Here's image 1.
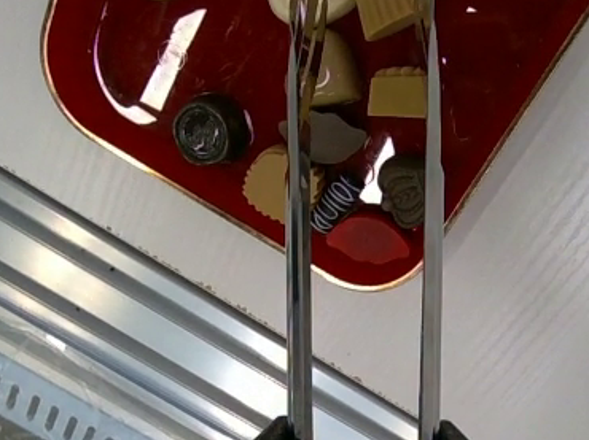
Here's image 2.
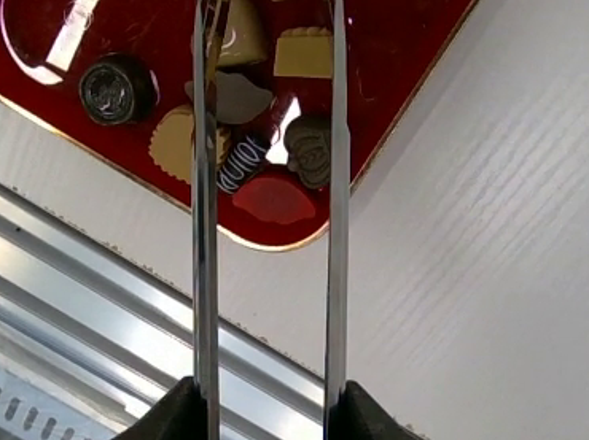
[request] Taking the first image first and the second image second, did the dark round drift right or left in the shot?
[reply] left
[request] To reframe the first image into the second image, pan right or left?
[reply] right
